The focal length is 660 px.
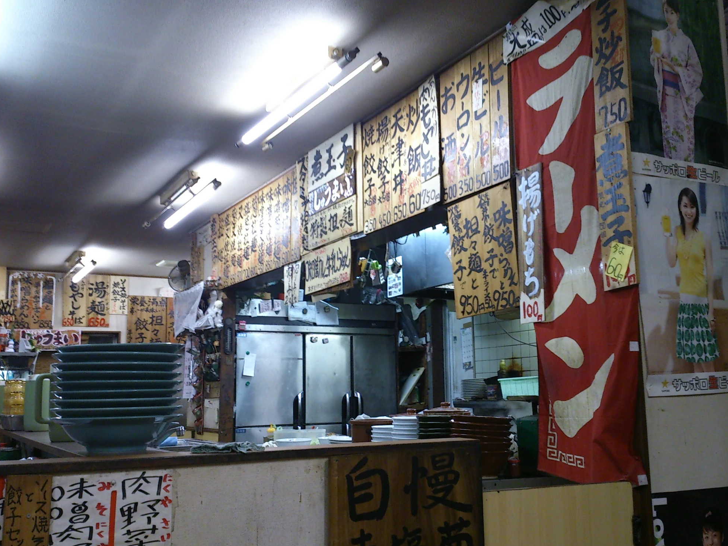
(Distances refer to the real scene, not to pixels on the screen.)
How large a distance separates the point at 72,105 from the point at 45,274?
6583mm

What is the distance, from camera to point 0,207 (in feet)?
23.6

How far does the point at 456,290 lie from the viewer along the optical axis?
3885mm

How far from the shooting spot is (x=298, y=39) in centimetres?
395

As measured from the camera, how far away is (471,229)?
150 inches

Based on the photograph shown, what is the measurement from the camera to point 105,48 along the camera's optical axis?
4027 mm

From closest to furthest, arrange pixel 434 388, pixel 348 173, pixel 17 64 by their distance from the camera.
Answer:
pixel 17 64
pixel 348 173
pixel 434 388

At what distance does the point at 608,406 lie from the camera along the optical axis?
9.30 feet

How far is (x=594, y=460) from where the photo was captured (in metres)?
2.83

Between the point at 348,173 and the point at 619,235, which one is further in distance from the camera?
the point at 348,173

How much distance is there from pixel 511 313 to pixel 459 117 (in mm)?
1243

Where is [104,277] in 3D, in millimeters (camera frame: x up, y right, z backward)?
(-66, -4265, -11032)

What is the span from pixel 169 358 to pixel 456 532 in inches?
40.9

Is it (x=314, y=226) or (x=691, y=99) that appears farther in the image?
(x=314, y=226)

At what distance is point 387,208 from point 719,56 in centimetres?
220

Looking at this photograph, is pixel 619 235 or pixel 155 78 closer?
pixel 619 235

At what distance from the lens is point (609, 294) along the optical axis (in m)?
2.91

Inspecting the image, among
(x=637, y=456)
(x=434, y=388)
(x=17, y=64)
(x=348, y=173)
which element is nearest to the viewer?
(x=637, y=456)

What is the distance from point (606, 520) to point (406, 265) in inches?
154

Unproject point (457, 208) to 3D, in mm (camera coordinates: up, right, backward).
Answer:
(388, 562, -3966)

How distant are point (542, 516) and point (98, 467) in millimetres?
1531

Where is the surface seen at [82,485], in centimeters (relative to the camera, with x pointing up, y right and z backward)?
(-52, -69, -164)

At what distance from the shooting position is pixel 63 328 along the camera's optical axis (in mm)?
10469
